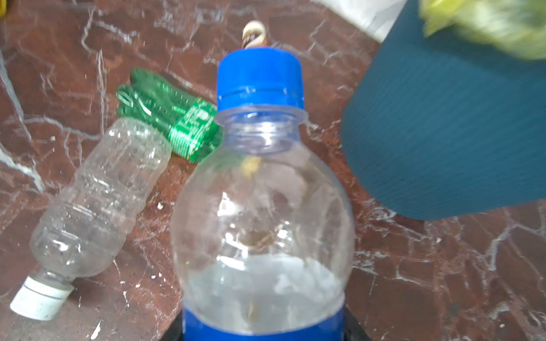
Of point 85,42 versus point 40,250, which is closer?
point 40,250

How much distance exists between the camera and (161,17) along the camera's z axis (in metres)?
0.358

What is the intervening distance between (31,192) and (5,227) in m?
0.036

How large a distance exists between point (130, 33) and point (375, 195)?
38.2 centimetres

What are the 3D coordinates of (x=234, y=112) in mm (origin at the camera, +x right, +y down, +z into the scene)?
(-13, -18, 82)

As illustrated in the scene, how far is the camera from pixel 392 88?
0.231m

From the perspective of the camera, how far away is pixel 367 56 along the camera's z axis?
16.32 inches

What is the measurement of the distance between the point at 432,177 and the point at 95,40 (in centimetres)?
42.4

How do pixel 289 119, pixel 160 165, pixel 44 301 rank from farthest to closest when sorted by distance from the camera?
pixel 160 165 → pixel 44 301 → pixel 289 119

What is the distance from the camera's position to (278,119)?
8.2cm

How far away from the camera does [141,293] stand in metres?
0.229

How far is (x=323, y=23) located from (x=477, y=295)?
0.415 meters

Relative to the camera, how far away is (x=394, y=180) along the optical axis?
0.894 feet

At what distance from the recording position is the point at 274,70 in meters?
0.081

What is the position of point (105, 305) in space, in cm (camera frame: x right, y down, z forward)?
(-15.2, 11.5, 21.9)

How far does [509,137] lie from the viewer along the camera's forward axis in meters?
0.169

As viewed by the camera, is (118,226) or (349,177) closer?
(118,226)
